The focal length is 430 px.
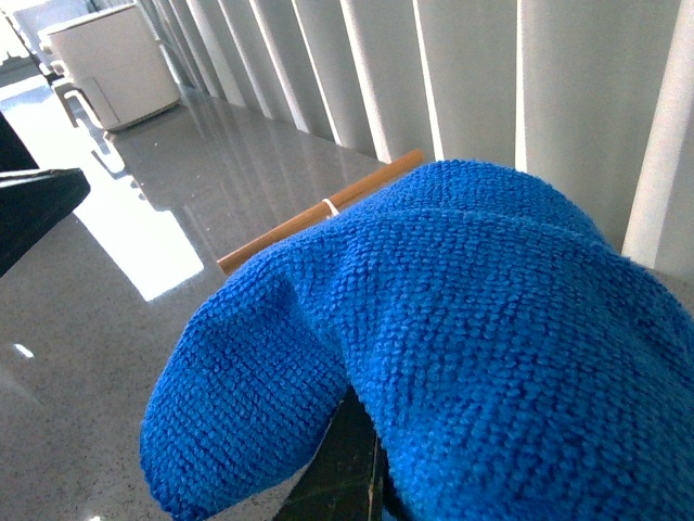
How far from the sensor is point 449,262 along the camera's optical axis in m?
0.071

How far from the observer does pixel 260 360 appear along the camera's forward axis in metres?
0.087

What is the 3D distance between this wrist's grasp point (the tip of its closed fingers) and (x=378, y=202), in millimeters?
38

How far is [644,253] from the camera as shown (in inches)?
18.22

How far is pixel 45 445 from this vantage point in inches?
16.90

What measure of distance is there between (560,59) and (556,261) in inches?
16.70

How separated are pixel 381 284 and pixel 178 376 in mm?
47

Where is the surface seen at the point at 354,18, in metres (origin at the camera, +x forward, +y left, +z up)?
(0.567, -0.008, 0.326)

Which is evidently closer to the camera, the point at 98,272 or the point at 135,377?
the point at 135,377

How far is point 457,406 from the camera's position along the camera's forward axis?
60 mm

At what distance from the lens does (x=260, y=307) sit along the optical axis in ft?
0.286

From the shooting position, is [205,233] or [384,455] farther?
[205,233]

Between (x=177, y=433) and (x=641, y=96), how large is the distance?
0.494 metres

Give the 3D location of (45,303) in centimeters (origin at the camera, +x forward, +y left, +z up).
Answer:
(64.4, 45.6, -5.6)

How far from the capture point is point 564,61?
1.340 ft

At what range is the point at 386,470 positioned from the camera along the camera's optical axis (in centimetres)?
6.4

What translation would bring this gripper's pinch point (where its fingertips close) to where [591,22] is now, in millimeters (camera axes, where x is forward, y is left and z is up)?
(282, -210, 241)

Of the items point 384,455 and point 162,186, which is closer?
point 384,455

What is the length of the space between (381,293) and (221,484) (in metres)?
0.049

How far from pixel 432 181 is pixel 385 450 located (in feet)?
0.219

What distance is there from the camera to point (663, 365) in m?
0.071

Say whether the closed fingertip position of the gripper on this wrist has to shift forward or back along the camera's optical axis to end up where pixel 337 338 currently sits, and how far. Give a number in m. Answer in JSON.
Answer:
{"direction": "back", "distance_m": 0.023}

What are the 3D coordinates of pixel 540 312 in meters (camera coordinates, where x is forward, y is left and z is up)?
(0.064, -0.029, -0.007)

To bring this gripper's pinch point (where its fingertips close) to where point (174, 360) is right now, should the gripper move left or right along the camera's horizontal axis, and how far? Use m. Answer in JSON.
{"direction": "left", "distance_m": 0.044}

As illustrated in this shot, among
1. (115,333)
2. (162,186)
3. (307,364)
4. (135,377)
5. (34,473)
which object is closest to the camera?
(307,364)

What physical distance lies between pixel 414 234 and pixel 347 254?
0.013 metres

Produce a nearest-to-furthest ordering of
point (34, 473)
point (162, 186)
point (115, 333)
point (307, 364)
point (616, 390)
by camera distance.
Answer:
1. point (616, 390)
2. point (307, 364)
3. point (34, 473)
4. point (115, 333)
5. point (162, 186)
